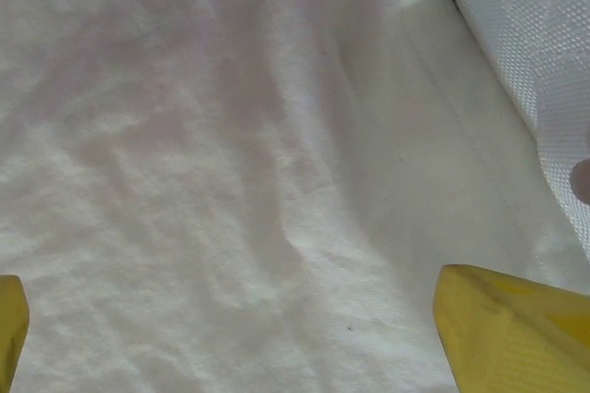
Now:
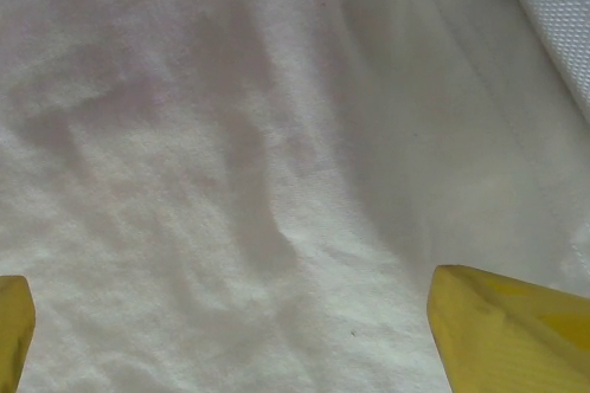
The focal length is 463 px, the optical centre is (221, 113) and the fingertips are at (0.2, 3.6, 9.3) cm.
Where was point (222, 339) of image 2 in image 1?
[237, 334]
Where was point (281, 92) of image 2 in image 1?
[290, 123]
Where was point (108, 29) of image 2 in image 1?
[148, 69]
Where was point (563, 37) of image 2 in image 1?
[516, 81]
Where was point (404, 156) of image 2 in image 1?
[391, 176]
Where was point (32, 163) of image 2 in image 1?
[80, 179]
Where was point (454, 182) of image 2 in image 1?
[433, 199]
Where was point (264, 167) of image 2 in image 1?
[275, 185]
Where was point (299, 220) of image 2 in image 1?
[304, 230]
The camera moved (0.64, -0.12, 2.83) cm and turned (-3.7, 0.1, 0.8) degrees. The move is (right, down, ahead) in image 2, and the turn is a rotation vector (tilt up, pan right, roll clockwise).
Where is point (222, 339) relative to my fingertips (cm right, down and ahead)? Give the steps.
In image 1: (237, 334)
Lens distortion: small
Without the rotation = (237, 334) rotated by (3.7, -0.1, -0.8) degrees = (239, 298)
Shift in y = 298 - 339 = -41 px
Pixels from centre = 298 - 113 = 185 px
Depth = (focal length * move down - pixels from centre * move ahead) / shift = (463 * (-0.12) - 185 * 2.83) / (-41) = (-55.56 - 523.55) / (-41) = -579.11 / (-41) = 14.1 cm
Right of the camera = (x - centre x) * depth / focal length = (222 - 221) * 14.1 / 463 = 0.0 cm
Down from the camera = (y - centre y) * depth / focal length = (339 - 113) * 14.1 / 463 = 6.9 cm
Offset = (right, down, depth) - fingertips = (0.0, 6.9, 14.1) - (0.2, 3.6, 9.3) = (-0.2, 3.3, 4.8) cm
Would closing now pinch that exact spot? no
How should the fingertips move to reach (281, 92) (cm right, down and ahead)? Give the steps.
In image 1: (290, 123)
Lens distortion: small
Without the rotation = (290, 123) rotated by (3.7, -0.1, -0.8) degrees = (289, 92)
Shift in x = 289 - 281 = 8 px, too small to triangulate
Depth ≈ 13.2 cm
Right of the camera = (x - centre x) * depth / focal length = (281 - 221) * 13.2 / 463 = 1.7 cm
Down from the camera = (y - centre y) * depth / focal length = (92 - 113) * 13.2 / 463 = -0.6 cm
Offset = (right, down, depth) - fingertips = (1.7, -0.6, 13.2) - (0.2, 3.6, 9.3) = (1.5, -4.2, 3.9) cm
Would closing now pinch that exact spot? no
